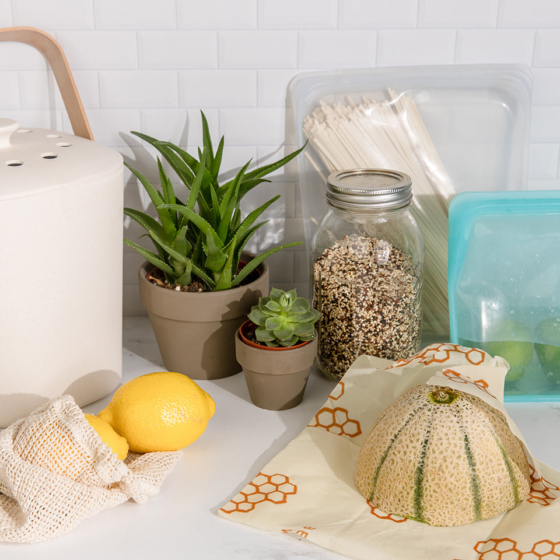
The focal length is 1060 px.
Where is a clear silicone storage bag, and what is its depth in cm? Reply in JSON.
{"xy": [414, 143], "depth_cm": 96.0}
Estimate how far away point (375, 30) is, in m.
0.945
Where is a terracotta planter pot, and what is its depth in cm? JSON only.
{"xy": [200, 324], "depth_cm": 87.5}
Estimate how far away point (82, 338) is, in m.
0.832
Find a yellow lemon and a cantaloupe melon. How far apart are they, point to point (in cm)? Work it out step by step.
Yellow lemon: at (160, 411), depth ≈ 77.9 cm
Cantaloupe melon: at (441, 458), depth ≈ 71.4 cm
Gap in the image plane ≈ 19.8 cm
Depth gap = 77.9 - 71.4 = 6.5 cm
Total distance = √(gap in the image plane² + depth gap²) = √(19.8² + 6.5²) = 20.8 cm
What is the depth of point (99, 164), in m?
0.811
